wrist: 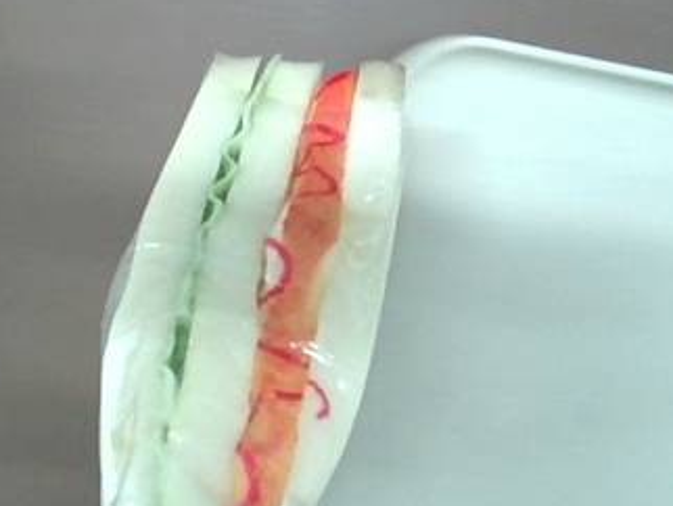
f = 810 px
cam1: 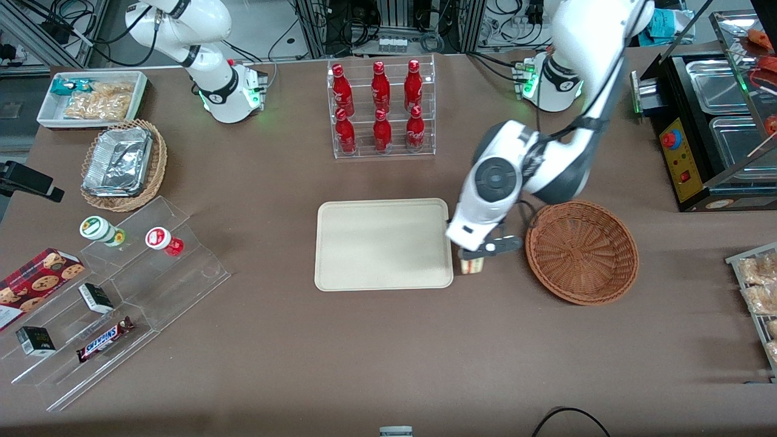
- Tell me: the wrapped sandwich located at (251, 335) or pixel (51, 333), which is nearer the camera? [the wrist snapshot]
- Going with the wrapped sandwich located at (251, 335).
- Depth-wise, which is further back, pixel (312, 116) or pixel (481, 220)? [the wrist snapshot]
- Pixel (481, 220) sits farther back.
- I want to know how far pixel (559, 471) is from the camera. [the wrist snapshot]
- 31.7 centimeters or so.
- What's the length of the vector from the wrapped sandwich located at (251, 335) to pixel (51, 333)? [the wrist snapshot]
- I'd say 19.4 centimeters.
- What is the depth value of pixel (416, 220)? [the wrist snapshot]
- Estimated at 29.5 centimeters.
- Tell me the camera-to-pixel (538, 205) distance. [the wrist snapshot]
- Looks like 29.4 centimeters.
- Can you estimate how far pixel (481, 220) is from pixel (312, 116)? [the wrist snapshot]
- The distance is about 14.0 centimeters.
